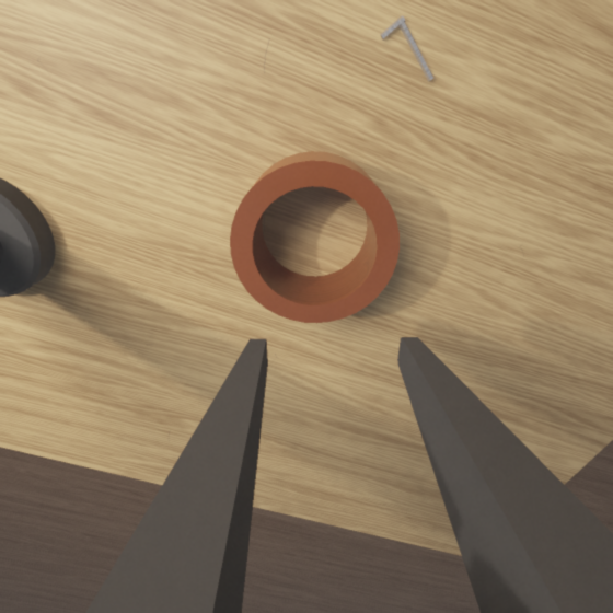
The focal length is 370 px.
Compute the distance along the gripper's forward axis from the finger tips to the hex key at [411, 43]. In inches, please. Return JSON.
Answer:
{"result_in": 4.2}
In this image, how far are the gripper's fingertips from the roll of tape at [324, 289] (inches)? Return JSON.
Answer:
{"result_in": 3.5}
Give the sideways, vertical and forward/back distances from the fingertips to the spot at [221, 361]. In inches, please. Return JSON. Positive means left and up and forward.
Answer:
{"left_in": 3.4, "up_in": -3.6, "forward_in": 4.7}
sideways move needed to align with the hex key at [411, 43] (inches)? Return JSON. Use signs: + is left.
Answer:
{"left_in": -1.9}
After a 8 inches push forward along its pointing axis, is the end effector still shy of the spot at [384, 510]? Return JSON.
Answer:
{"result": false}
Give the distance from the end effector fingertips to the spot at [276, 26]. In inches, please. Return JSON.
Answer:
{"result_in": 7.4}
